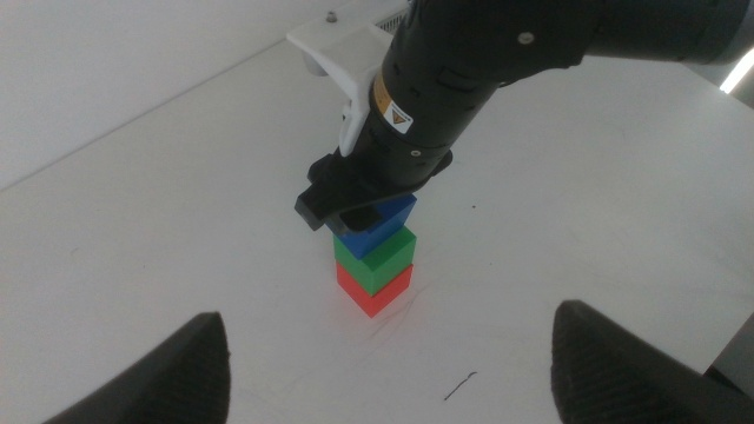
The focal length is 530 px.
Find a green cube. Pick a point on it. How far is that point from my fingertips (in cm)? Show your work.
Where the fingertips would meet: pixel (399, 342), depth ≈ 11.9 cm
Green cube: pixel (383, 264), depth ≈ 43.1 cm
Ahead = object depth - fingertip depth = 43.1 - 11.9 = 31.2 cm
Right of the fingertips ≈ -0.3 cm
Down from the fingertips ≈ 1.2 cm
Distance = √(ahead² + right² + down²) = √(31.2² + (-0.3)² + 1.2²) = 31.2 cm
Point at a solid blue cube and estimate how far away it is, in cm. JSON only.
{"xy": [394, 210], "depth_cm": 39.5}
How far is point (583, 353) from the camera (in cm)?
10.2
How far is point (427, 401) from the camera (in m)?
0.47
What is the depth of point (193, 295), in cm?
53.1
